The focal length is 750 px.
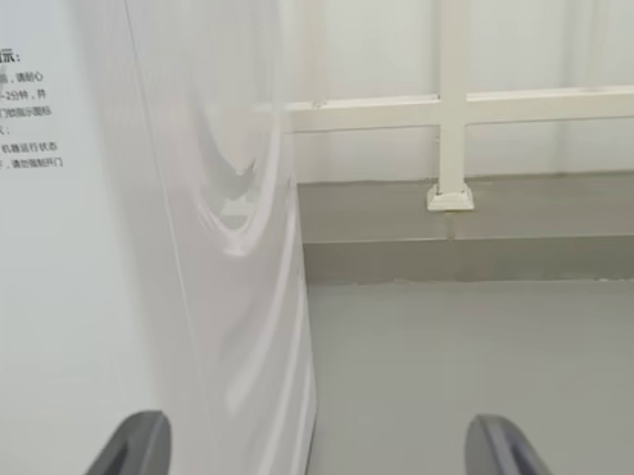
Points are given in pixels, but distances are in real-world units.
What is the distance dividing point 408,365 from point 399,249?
249 mm

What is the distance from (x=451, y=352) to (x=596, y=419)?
0.731 ft

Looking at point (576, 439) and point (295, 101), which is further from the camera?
point (295, 101)

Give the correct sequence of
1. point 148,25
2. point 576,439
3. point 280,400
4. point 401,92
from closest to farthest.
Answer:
point 148,25 → point 280,400 → point 576,439 → point 401,92

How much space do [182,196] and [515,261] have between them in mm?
872

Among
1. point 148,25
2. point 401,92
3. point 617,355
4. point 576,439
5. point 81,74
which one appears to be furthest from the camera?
point 401,92

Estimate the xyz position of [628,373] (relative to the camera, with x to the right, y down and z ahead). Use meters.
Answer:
(0.390, 0.169, 0.934)

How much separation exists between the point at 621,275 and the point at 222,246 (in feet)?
2.854

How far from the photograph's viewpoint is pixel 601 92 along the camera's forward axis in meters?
1.213

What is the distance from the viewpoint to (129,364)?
35.0 centimetres

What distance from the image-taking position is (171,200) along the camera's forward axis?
1.268ft

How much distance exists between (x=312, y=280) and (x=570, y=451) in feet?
1.769

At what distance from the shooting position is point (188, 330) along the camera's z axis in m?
0.403

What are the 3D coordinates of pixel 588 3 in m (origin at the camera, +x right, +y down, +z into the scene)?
(0.405, -0.344, 1.208)

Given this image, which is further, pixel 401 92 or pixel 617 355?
pixel 401 92

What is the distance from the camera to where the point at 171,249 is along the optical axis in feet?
1.255

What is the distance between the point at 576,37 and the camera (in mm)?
1225

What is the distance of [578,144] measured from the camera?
1.348 m

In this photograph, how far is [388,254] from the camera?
3.954 feet

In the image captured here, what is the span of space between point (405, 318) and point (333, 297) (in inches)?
5.45

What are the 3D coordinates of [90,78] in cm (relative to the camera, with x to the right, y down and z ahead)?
(-8.8, -6.1, 30.4)

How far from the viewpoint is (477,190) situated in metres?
1.346

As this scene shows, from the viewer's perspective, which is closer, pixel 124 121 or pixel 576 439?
pixel 124 121
